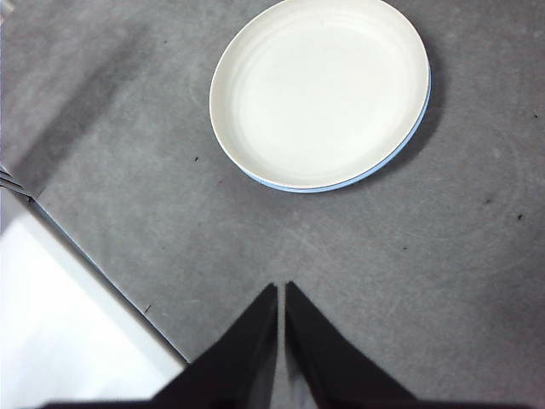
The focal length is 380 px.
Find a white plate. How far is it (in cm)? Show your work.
Location: (320, 87)
Edges: (209, 96), (428, 96)
Apparent span = 428 − 209 = 219 px
True span ≈ 20.5 cm
Distance from the camera = focal length × true span / apparent span = 380 × 20.5 / 219 = 35.6 cm
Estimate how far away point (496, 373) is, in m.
0.266
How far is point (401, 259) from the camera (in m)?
0.309
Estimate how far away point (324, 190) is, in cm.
32.9
